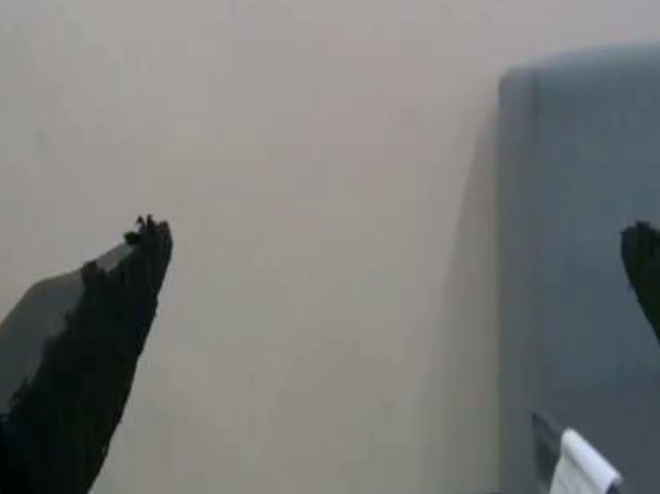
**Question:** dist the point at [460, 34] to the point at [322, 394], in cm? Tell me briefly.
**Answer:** ~45.5 centimeters

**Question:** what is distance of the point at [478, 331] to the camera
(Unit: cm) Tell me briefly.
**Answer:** Somewhere near 84.2 centimeters.

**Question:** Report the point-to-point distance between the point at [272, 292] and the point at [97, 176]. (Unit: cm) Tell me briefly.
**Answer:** The distance is about 27.8 centimeters.

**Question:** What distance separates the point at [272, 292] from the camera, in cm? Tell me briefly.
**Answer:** The camera is 81.7 centimeters from the point at [272, 292].

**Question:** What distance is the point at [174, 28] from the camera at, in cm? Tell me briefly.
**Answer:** It's 75.7 centimeters away.

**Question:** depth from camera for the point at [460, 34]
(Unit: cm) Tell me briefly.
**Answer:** 77.3 centimeters.

